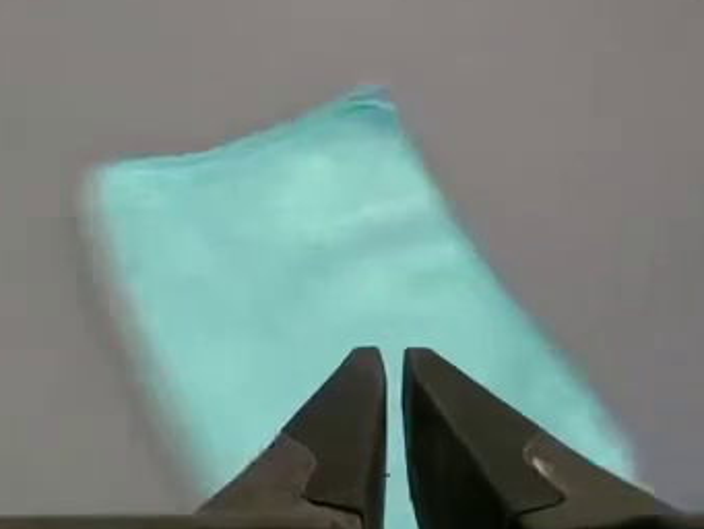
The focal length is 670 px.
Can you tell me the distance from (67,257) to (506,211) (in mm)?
203

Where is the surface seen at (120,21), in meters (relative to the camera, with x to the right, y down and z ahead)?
(-0.111, -0.117, 0.317)

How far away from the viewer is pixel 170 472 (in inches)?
9.30

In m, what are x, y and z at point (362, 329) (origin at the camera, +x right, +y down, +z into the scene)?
(0.004, 0.026, 0.268)

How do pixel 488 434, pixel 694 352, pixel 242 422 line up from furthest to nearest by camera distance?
1. pixel 694 352
2. pixel 242 422
3. pixel 488 434

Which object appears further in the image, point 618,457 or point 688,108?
point 688,108

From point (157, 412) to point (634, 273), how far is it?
237 millimetres

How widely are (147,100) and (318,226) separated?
0.330ft

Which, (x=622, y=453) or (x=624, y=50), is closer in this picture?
(x=622, y=453)

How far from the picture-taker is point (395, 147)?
1.033ft

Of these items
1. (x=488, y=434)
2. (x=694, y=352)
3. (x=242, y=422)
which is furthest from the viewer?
(x=694, y=352)

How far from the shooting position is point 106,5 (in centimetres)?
31.8

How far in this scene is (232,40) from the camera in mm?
334

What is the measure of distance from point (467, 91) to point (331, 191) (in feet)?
0.374

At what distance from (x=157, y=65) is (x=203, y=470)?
18.8 cm

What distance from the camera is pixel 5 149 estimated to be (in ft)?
0.883

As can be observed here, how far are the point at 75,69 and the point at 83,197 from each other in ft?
0.220

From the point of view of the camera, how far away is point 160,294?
0.823ft

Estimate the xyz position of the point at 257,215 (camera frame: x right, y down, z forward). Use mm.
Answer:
(-39, -20, 275)

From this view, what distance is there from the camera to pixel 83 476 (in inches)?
8.90

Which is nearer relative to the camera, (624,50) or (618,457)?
(618,457)

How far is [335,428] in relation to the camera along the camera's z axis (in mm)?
75

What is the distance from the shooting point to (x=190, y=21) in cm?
33.0
